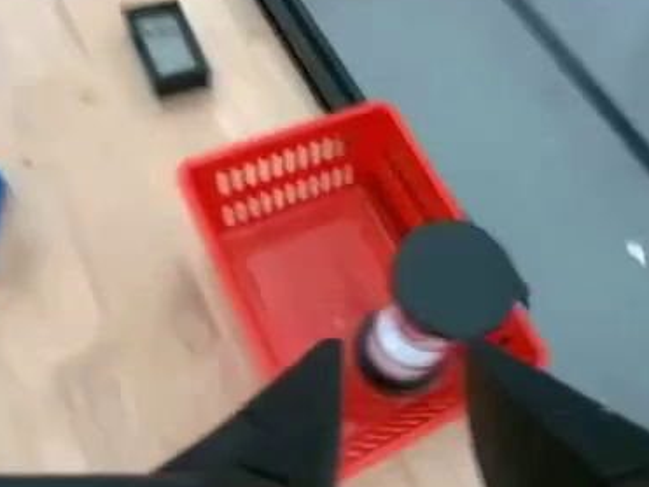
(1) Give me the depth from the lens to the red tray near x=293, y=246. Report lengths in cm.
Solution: Depth: 30.7 centimeters.
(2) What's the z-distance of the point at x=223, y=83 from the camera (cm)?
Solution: Close to 35.5 centimeters.
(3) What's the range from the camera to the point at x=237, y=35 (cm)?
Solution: Around 37.3 centimeters.
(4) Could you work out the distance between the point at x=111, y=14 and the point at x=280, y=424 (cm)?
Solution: Around 36.7 centimeters.
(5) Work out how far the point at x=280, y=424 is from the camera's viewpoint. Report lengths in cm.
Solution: Close to 6.9 centimeters.
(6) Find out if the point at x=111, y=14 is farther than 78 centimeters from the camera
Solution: no
